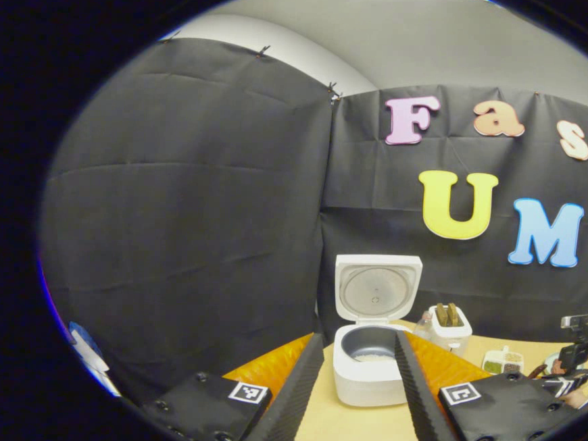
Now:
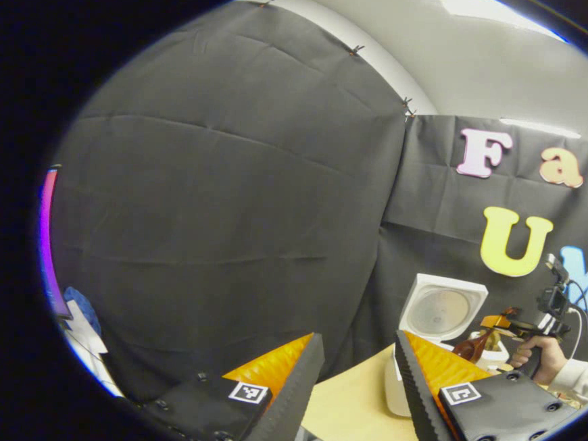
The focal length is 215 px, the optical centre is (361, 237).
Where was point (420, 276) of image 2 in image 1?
[339, 257]
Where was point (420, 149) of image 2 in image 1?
[348, 129]
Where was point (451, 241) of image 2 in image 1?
[391, 213]
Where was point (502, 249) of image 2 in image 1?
[446, 213]
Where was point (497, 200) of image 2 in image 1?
[432, 164]
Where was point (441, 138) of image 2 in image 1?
[366, 114]
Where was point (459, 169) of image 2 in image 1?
[388, 141]
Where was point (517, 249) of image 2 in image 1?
[463, 210]
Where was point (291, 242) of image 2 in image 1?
[227, 245]
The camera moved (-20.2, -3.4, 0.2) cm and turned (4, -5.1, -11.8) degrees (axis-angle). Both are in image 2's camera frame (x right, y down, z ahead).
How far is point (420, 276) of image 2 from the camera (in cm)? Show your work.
Match in image 1: (339, 257)
Lens distortion: too large to triangulate
Depth by eye ≈ 63.6 cm
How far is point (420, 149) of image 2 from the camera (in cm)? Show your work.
Match in image 1: (348, 129)
Lens distortion: too large to triangulate
Depth by eye ≈ 122.1 cm
